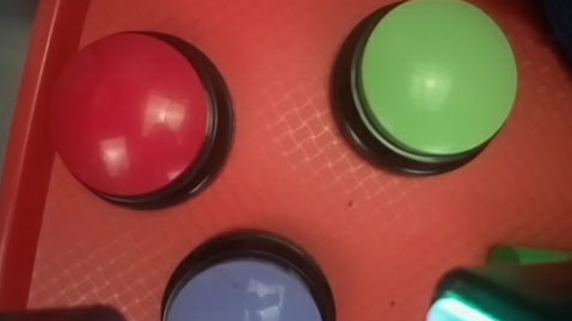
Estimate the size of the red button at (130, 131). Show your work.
Real size ≈ 6.9 cm
Endpoints: (130, 34), (130, 196)
Size in pixels = 196 − 34 = 162 px
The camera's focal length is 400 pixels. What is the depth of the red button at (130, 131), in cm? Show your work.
Distance = focal length × real size ÷ size in pixels = 400 × 6.9 ÷ 162 = 17.0 cm
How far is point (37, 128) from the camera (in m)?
0.184
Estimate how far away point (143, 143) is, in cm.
16.4
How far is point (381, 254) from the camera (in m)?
0.203
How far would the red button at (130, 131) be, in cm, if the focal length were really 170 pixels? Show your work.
Distance = focal length × real size ÷ size in pixels = 170 × 6.9 ÷ 162 = 7.2 cm
